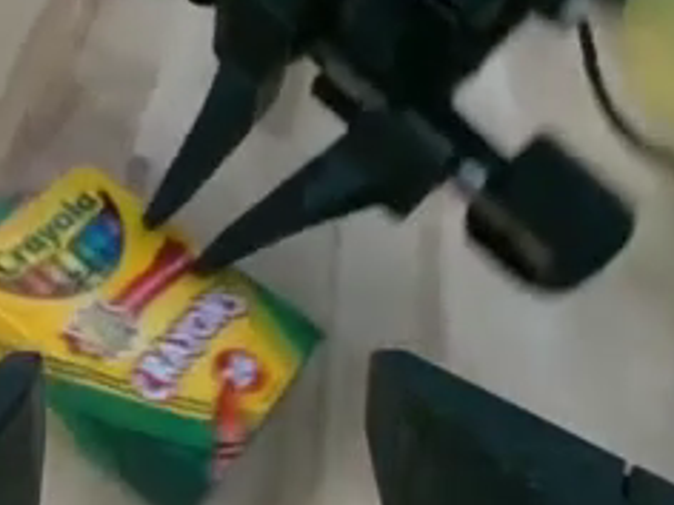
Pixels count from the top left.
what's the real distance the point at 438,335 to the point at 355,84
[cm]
It's about 10.6cm.
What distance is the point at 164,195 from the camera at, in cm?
Maybe 29.0cm.
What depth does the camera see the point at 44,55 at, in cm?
Depth: 36.8cm.
